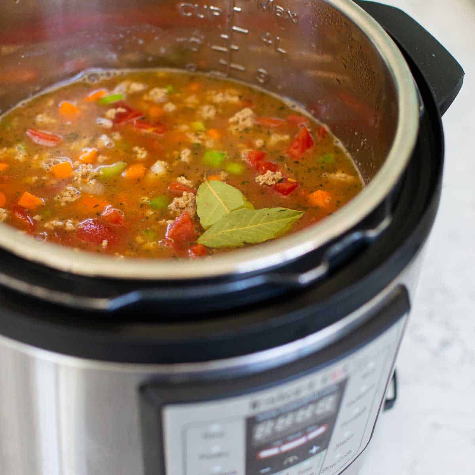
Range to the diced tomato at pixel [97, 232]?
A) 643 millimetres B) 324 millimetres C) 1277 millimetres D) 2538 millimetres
A
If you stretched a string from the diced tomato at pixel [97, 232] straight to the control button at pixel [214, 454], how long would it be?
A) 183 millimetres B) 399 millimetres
A
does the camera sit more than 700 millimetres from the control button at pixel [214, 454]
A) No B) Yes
A
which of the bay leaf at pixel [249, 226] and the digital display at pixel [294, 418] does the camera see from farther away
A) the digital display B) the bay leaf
B
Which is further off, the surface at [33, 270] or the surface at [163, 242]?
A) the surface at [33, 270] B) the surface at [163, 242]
B
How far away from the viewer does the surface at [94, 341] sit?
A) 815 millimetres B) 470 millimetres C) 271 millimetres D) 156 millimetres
B
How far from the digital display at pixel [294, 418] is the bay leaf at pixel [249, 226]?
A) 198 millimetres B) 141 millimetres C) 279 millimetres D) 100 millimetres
B
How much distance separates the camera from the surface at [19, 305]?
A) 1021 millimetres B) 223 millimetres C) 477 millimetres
C
